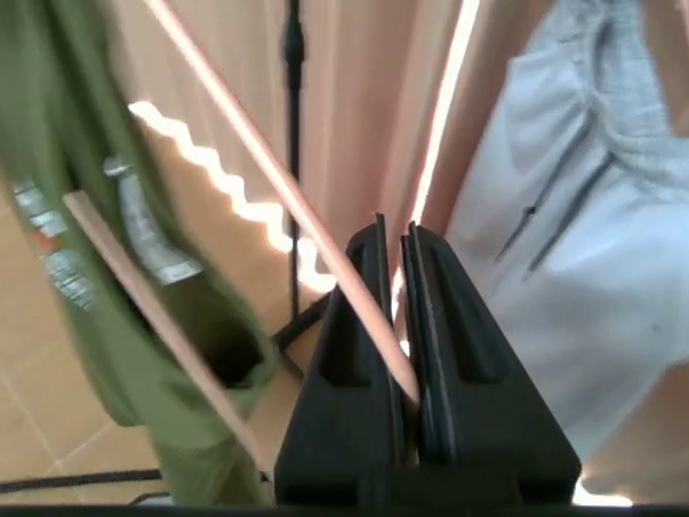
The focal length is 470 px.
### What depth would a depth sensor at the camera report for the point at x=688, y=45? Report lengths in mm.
423 mm

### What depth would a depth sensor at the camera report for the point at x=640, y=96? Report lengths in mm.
378 mm

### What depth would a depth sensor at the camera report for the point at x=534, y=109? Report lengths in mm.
484 mm

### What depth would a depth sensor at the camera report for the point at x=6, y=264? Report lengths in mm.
1326 mm

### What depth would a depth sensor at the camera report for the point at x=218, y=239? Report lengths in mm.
1434 mm

